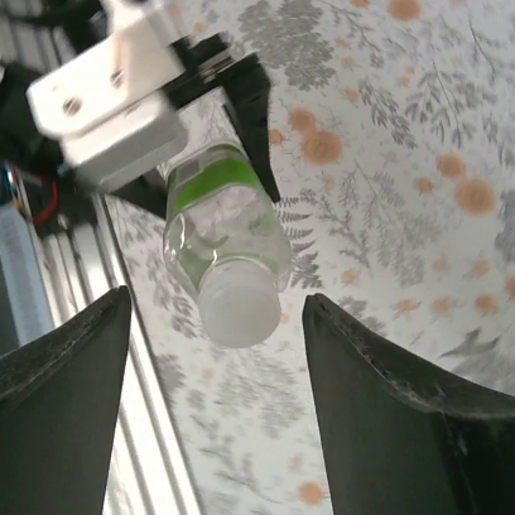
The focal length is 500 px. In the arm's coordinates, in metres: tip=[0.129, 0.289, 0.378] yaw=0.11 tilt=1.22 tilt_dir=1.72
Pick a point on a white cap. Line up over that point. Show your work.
White cap: pixel (237, 299)
Spot straight below the gripper: (231, 330)
Error right in the image ≈ 0.003 m
Error up in the image ≈ 0.011 m
Image right, in the arm's axes = (cos(yaw), sin(yaw)) = (cos(0.11), sin(0.11)) = (0.994, 0.110)
Image up, in the arm's axes = (-sin(yaw), cos(yaw)) = (-0.110, 0.994)
Move = error right * image right + error up * image up = 0.003 * (0.994, 0.110) + 0.011 * (-0.110, 0.994) = (0.002, 0.011) m
Goal = tip + move = (0.129, 0.289) + (0.002, 0.011) = (0.131, 0.300) m
Length of the move = sqrt(0.002^2 + 0.011^2) = 0.011 m
Lined up before the move (within 0.02 m)? 0.011 < 0.02, so yes
